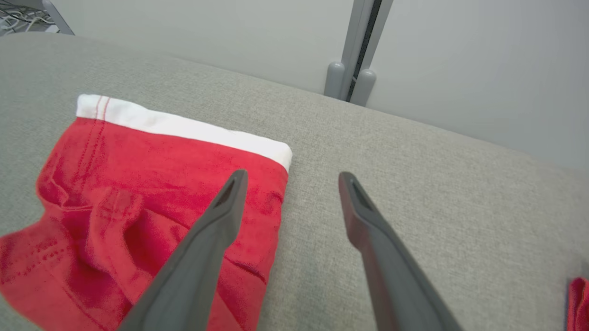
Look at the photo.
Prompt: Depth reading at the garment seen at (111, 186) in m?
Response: 0.149 m

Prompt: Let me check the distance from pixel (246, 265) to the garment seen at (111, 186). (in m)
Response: 0.102 m

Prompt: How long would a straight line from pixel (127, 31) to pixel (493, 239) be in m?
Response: 0.955 m

